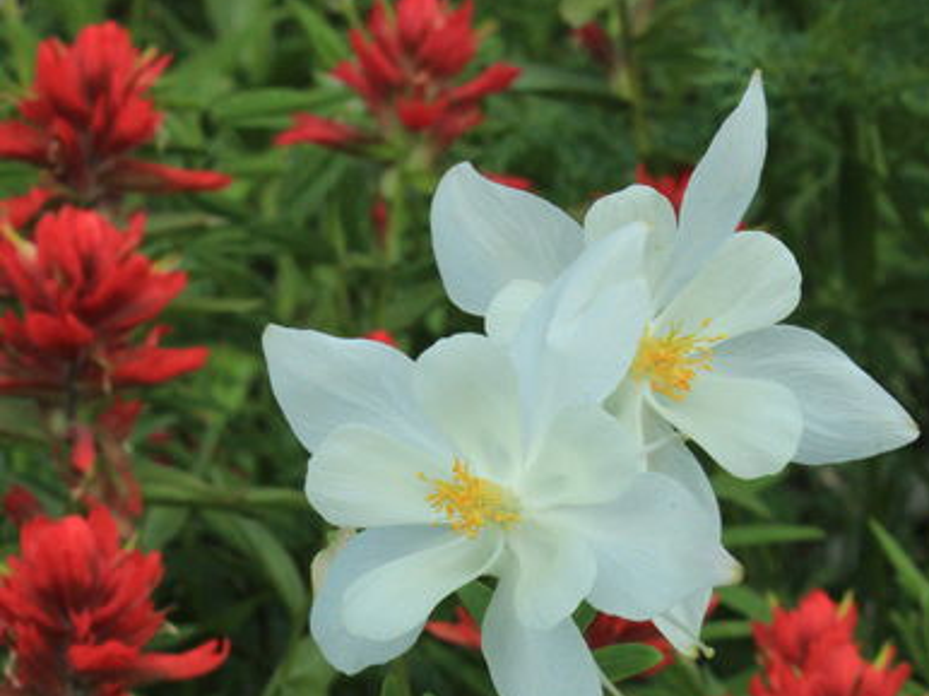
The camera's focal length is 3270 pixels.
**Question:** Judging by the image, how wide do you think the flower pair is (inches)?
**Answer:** around 3 inches

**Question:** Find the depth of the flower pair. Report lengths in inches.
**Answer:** around 17 inches

